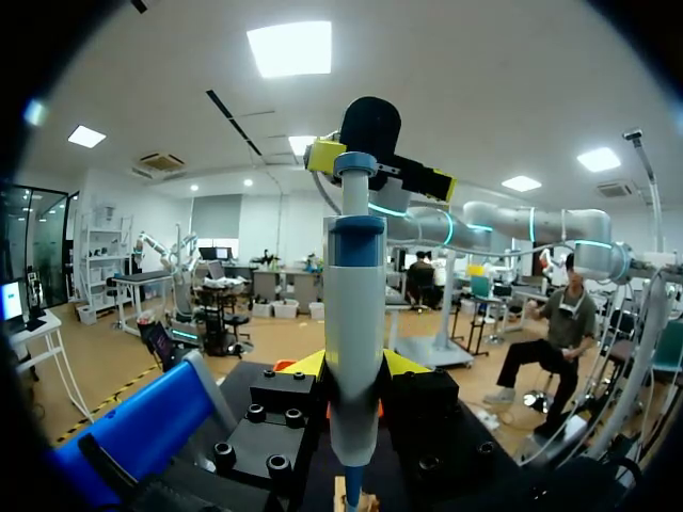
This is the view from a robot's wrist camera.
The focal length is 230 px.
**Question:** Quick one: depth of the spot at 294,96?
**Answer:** 1.67 m

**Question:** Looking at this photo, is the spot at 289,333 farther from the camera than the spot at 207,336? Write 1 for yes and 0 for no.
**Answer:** 1

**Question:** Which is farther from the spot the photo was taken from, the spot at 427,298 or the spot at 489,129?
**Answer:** The spot at 427,298

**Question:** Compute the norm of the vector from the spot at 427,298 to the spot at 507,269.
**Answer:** 2.03 m

